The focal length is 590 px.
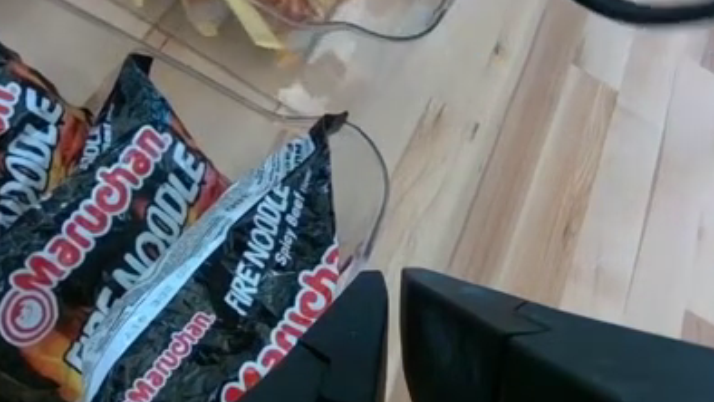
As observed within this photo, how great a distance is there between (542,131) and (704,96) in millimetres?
175

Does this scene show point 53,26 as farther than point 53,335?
Yes

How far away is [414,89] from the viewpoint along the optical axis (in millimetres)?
405

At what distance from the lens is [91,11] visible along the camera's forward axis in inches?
13.88

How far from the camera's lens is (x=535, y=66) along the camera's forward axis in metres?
0.451

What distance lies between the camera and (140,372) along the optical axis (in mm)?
174

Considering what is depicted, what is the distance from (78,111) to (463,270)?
23.1 cm

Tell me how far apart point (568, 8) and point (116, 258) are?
16.38 inches

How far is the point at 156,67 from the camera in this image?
1.154 feet

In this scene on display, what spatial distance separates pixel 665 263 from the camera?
41.2 cm

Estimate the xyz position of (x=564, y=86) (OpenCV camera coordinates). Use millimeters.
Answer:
(158, -88, 451)

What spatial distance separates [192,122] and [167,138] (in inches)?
4.06

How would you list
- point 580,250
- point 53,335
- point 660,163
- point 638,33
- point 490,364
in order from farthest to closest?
point 638,33, point 660,163, point 580,250, point 53,335, point 490,364

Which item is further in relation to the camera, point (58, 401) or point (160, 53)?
point (160, 53)

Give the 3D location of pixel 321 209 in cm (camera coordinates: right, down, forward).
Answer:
(-1.3, 0.3, 20.6)

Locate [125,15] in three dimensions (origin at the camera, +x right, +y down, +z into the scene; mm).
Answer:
(-144, -116, 359)

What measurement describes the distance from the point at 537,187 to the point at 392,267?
0.126m

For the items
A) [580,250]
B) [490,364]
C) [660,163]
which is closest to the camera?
[490,364]

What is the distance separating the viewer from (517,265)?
0.375 metres

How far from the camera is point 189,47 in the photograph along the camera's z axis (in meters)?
0.363

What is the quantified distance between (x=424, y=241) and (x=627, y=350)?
30.2 centimetres

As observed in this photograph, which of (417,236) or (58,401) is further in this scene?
(417,236)

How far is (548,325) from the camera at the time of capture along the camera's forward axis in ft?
0.228
